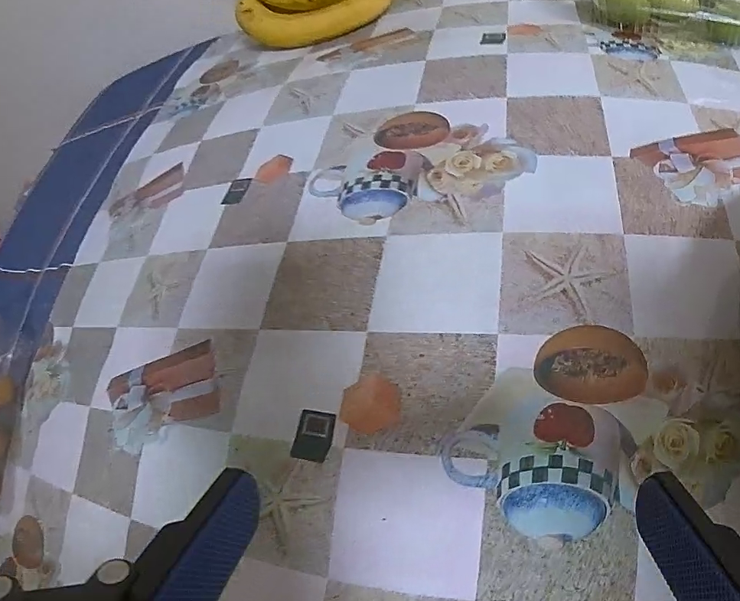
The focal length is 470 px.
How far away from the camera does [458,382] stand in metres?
0.212

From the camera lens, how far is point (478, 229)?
254mm

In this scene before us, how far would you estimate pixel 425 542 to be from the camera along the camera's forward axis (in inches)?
7.07

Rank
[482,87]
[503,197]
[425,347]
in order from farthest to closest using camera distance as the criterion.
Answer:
[482,87] → [503,197] → [425,347]

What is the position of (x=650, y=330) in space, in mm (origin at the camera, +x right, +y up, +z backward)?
(132, -13, -194)

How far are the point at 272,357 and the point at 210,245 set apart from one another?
0.113 m

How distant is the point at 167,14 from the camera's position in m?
0.535

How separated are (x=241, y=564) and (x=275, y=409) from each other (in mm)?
82

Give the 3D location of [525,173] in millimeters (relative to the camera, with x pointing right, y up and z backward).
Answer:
(91, 77, -264)

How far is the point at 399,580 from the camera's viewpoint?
174 millimetres

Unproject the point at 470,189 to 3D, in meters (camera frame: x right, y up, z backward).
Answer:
(0.058, 0.066, -0.270)

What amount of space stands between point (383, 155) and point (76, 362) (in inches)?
10.85

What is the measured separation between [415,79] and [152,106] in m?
0.343

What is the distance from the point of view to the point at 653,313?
19.7cm

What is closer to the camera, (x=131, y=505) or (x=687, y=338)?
(x=687, y=338)

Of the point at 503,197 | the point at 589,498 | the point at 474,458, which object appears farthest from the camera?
the point at 503,197

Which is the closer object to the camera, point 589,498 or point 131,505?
point 589,498

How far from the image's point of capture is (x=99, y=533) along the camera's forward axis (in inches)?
9.20

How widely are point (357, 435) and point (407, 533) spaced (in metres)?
0.052

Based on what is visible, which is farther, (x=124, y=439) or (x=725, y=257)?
(x=124, y=439)

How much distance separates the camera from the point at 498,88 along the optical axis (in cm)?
31.0

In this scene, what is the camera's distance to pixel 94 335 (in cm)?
31.9

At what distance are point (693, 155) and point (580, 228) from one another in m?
0.102
